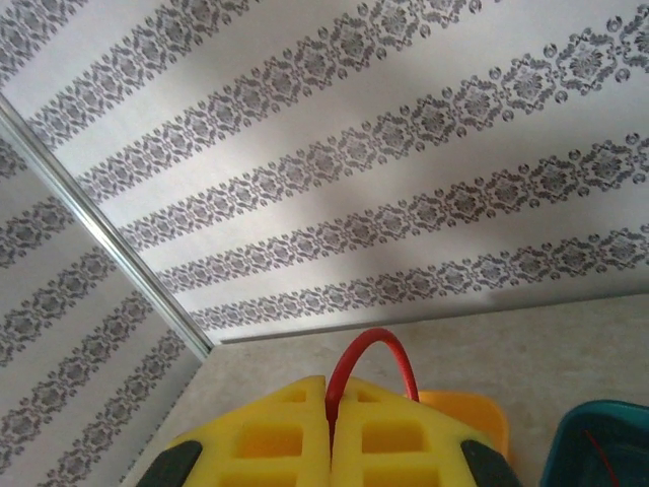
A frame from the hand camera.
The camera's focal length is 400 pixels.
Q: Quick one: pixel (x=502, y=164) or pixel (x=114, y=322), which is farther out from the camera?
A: Pixel (x=114, y=322)
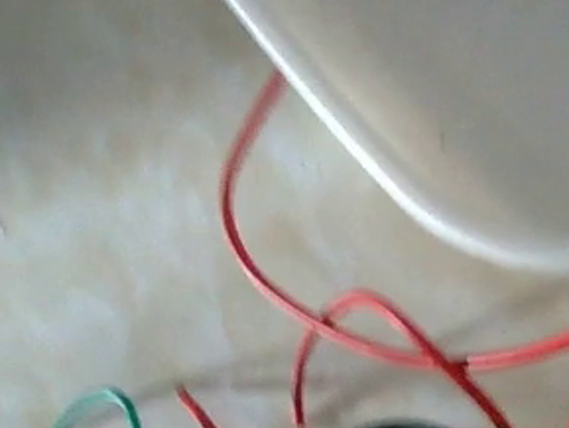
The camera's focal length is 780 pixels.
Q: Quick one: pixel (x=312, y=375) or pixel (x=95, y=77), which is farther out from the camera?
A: Pixel (x=95, y=77)
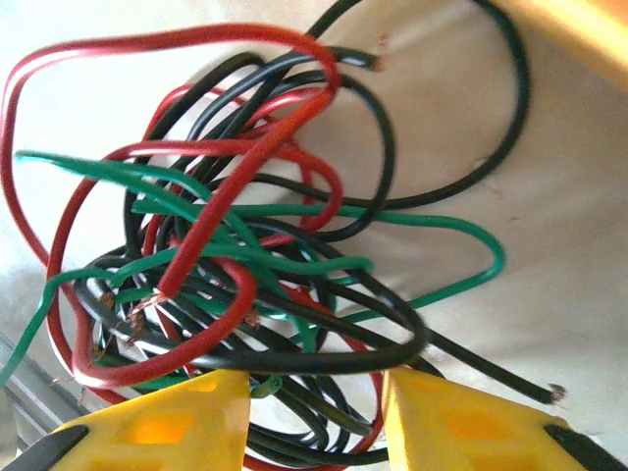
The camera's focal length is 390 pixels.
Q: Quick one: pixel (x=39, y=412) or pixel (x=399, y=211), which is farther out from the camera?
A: Pixel (x=39, y=412)
